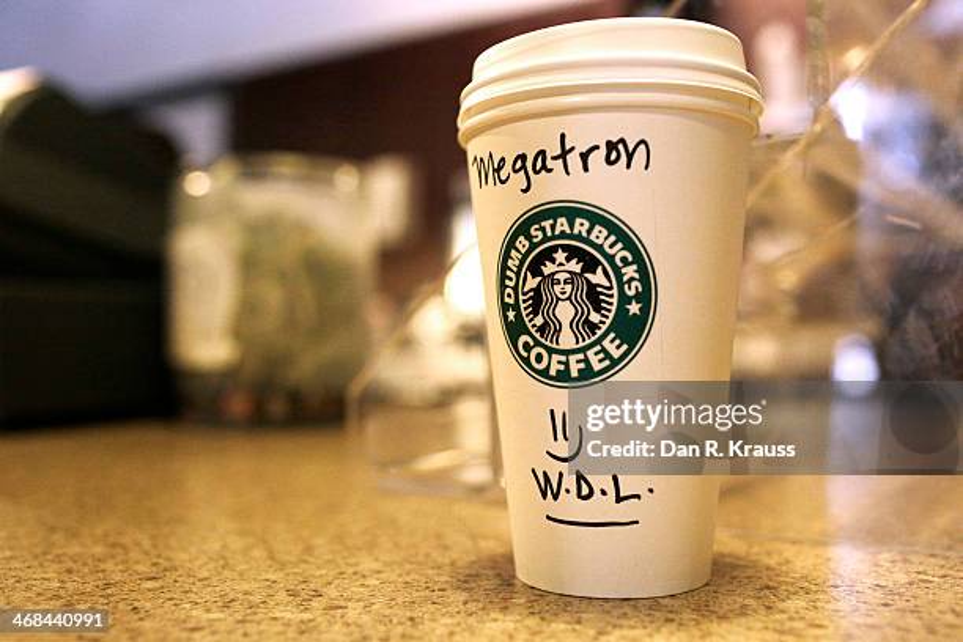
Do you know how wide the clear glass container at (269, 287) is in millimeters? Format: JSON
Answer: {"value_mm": 129}
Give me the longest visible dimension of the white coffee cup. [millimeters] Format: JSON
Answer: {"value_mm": 155}
